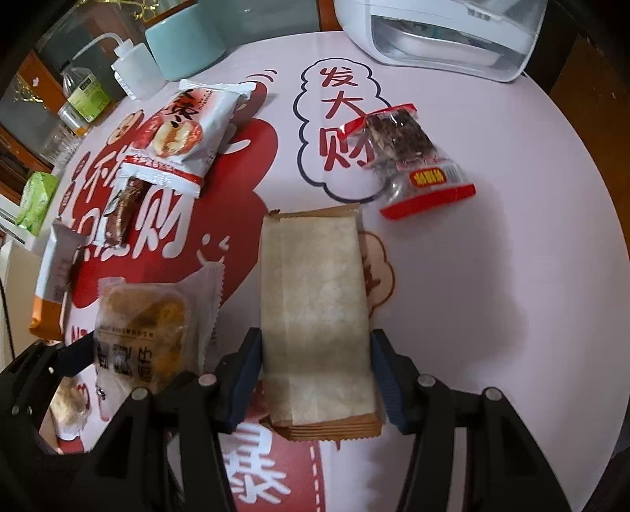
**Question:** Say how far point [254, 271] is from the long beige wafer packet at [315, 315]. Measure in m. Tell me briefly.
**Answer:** approx 0.052 m

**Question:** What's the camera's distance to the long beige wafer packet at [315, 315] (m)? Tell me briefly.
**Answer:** It's about 0.115 m away.

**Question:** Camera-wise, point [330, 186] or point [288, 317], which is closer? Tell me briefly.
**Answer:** Point [288, 317], I think.

